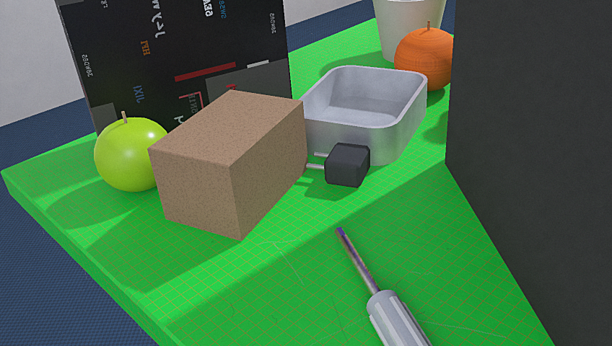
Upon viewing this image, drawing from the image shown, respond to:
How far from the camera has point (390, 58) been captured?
0.675 meters

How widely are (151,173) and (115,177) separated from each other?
0.091 feet

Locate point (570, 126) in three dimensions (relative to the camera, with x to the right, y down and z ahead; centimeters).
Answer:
(12.7, -2.2, 26.6)

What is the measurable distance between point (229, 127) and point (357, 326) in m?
0.177

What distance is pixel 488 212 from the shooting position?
0.387 m

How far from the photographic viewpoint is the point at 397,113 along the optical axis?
55.6 centimetres

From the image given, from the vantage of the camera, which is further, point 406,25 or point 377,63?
point 377,63

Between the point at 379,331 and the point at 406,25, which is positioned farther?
the point at 406,25

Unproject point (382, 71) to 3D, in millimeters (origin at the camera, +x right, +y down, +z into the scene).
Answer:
(78, -103, 568)

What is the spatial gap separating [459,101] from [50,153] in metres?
0.390

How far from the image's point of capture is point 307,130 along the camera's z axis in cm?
49.3

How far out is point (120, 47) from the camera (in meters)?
0.483

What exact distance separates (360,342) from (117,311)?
1425mm

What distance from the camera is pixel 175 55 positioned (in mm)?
509

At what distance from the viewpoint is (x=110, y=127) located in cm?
45.2

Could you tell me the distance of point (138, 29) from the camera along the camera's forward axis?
19.01 inches

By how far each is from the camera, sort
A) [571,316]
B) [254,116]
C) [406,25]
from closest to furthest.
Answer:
[571,316]
[254,116]
[406,25]

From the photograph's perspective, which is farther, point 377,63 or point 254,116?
point 377,63

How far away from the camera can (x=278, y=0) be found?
53.1cm

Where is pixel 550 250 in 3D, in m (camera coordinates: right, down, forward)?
(0.133, 0.042, 0.302)

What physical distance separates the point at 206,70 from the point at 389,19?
9.25 inches

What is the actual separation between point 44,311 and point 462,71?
1.567 metres

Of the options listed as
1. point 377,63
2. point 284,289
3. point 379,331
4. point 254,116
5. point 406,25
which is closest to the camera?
point 379,331
